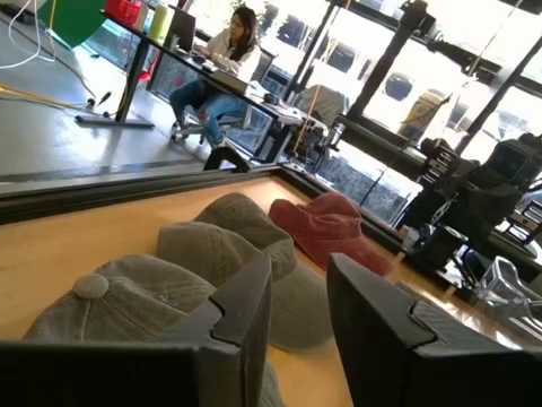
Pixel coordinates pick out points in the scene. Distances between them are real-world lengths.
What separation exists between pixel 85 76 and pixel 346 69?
2483mm

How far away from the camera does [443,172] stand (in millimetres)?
588

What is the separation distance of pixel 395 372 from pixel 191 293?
0.186 m

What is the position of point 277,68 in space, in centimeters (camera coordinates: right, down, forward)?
(5.7, -132.4, 360.4)

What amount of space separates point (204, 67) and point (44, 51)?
243.3 centimetres

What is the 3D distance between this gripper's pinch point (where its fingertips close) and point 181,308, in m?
0.123

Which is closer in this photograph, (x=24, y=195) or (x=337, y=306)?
(x=337, y=306)

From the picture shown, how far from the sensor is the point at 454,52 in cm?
127.2

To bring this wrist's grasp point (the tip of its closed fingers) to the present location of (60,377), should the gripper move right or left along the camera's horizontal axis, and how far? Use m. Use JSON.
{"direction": "left", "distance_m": 0.026}

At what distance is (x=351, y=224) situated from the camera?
22.74 inches

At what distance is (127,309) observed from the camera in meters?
0.188

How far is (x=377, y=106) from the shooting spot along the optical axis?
1.278 meters

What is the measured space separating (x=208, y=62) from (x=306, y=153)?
88.8cm

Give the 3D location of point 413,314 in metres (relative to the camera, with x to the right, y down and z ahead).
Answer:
(0.026, 0.021, 0.068)

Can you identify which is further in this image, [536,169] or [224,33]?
[224,33]

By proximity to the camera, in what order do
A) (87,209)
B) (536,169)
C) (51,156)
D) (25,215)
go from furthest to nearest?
(51,156)
(536,169)
(87,209)
(25,215)

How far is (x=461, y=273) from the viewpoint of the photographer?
0.740 m

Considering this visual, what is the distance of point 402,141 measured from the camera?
3.961ft

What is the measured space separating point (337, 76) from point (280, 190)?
3.020 metres

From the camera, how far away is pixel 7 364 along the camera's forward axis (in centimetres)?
3.3

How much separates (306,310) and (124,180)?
268mm

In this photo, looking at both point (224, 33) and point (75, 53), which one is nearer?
point (224, 33)

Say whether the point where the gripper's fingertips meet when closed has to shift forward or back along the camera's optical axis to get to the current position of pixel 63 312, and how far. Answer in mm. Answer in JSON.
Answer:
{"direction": "forward", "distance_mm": 60}

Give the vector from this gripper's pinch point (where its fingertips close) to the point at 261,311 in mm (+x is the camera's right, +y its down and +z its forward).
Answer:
(-8, 1, -37)

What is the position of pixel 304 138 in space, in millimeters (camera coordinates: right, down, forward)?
(217, -428, 2434)

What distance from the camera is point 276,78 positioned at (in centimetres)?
362.5

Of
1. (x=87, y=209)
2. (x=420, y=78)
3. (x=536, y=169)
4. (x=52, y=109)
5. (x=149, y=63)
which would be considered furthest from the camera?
(x=149, y=63)
